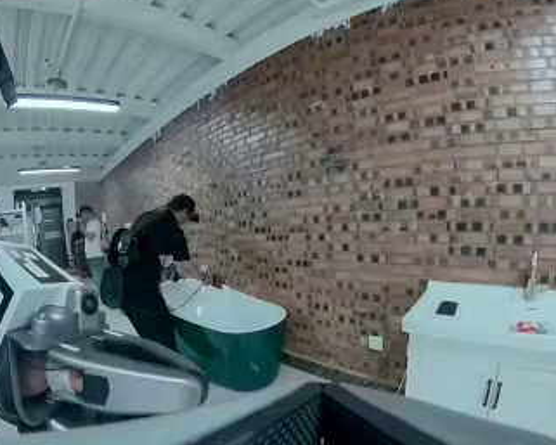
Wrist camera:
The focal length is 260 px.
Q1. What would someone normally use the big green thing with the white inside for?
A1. It's a bathtub, normally filled with water for bathing.

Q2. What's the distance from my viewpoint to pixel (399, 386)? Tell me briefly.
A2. The depth of pixel (399, 386) is 1.32m.

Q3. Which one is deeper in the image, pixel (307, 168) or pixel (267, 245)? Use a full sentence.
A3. Between pixel (267, 245) and pixel (307, 168), the greater distance from the camera belongs to pixel (267, 245).

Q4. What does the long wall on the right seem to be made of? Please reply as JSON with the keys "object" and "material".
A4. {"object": "wall", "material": "brick"}

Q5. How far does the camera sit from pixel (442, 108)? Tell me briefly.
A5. The distance between the lens and pixel (442, 108) is 1.12m.

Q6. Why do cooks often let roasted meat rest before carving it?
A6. Resting helps the meat hold on to its juices, so less runs out when it's cut.

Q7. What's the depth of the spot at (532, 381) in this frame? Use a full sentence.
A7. Along the camera's viewing axis, the spot at (532, 381) is 0.53m out.

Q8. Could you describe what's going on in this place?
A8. A person in dark clothes with a backpack is leaning over a green and white bathtub in a large indoor room. A white vanity with a sink counter stands on the right, and other people can be seen in the background on the left. Grey machinery fills the lower left, close to the camera.

